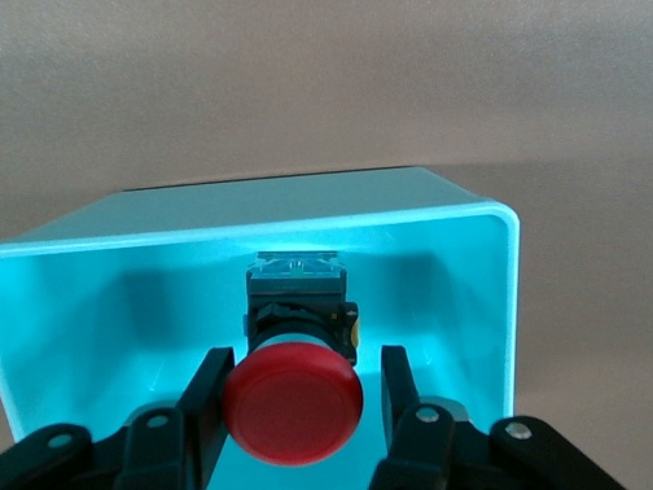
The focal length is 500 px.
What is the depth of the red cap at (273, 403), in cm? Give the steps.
Actual span: about 3.7 cm
Opposite edges: (223, 403), (362, 403)
Span in pixels = 362 - 223 = 139 px
Depth = focal length * actual span / span in pixels = 500 * 3.7 / 139 = 13.3 cm
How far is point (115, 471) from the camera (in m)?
0.10
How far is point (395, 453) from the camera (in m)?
0.10
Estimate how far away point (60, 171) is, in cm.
19.1
